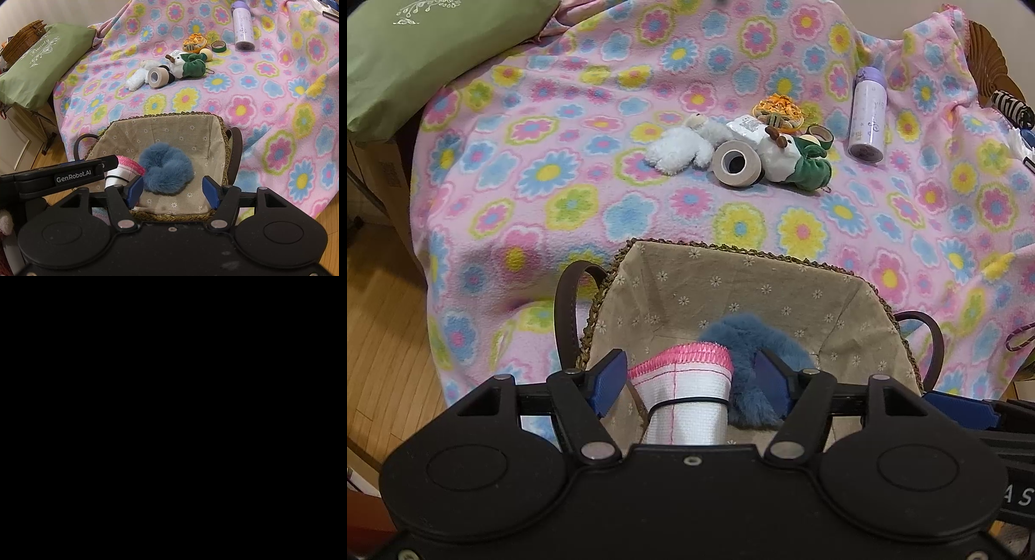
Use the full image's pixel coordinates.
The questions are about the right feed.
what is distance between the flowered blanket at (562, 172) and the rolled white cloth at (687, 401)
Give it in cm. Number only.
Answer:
26.1
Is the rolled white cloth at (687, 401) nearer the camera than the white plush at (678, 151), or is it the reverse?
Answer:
rolled white cloth
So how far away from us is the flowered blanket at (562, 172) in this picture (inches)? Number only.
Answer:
12.0
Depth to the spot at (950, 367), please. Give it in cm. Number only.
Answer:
27.4
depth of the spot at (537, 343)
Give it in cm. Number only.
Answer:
24.2
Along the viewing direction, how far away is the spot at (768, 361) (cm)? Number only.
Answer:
12.7
